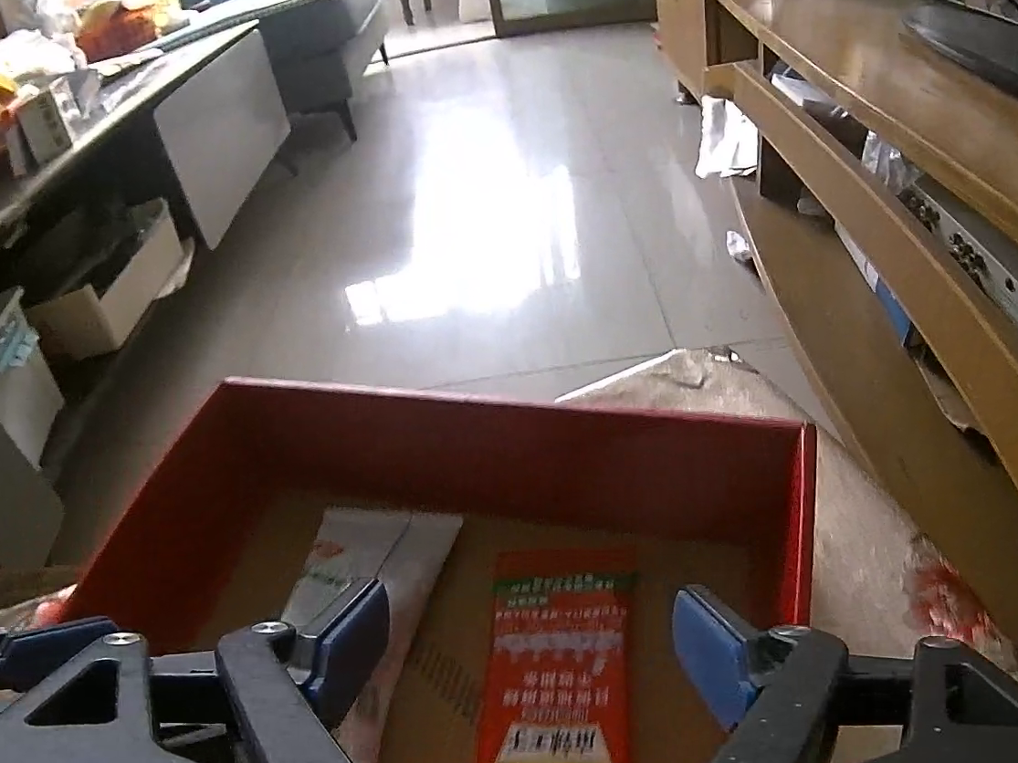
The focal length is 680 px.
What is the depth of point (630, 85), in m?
1.596
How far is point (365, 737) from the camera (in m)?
0.229
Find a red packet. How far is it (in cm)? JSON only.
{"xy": [554, 703], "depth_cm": 24.0}
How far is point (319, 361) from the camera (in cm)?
90.9
